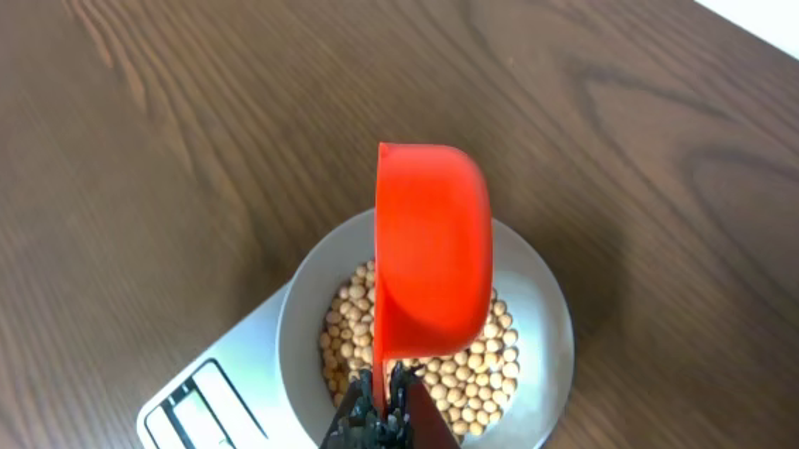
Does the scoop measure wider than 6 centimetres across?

nope

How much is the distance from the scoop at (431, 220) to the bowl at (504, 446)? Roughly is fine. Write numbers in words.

twelve centimetres

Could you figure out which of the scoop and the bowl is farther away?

the bowl

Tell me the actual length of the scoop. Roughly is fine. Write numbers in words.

five centimetres

